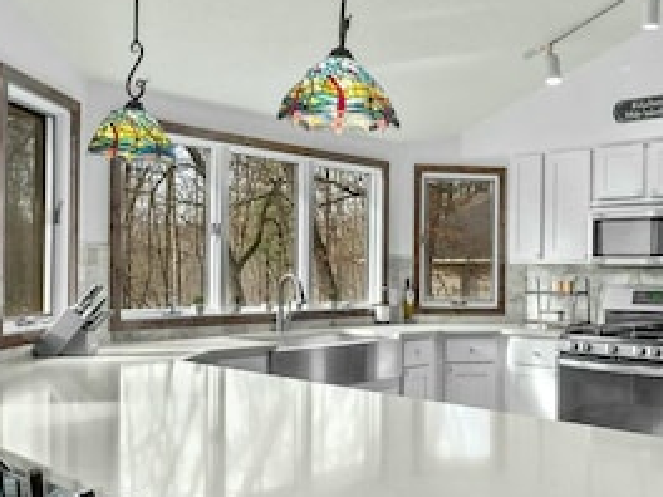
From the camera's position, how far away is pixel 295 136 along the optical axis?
5116mm

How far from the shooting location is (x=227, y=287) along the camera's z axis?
4.77 metres

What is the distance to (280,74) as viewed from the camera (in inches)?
169

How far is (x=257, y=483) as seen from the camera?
139cm

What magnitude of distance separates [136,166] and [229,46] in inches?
33.9

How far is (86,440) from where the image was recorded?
1.78m

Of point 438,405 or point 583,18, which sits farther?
point 583,18

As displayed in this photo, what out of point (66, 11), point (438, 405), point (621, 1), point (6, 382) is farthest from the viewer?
point (621, 1)

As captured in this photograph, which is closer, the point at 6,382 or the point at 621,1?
the point at 6,382

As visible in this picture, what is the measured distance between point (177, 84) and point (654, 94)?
280 centimetres

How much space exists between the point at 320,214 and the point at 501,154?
1.34 metres

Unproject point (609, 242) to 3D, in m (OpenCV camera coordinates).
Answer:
(1.75, -0.04, 4.61)

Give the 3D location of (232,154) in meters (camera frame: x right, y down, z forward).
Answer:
(-0.57, -0.57, 4.86)

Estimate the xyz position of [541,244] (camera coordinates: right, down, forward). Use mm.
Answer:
(1450, -26, 5103)

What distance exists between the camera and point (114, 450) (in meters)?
1.68

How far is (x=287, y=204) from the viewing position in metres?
5.18

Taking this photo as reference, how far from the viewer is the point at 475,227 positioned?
18.2 feet

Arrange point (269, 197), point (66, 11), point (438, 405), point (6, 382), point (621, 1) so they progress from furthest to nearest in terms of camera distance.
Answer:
point (269, 197) > point (621, 1) > point (66, 11) > point (6, 382) > point (438, 405)

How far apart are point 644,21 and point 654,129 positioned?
0.69 m

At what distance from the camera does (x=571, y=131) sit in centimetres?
497

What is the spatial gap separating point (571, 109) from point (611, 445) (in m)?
3.75

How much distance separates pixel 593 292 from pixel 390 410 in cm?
337

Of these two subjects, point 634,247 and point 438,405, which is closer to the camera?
point 438,405
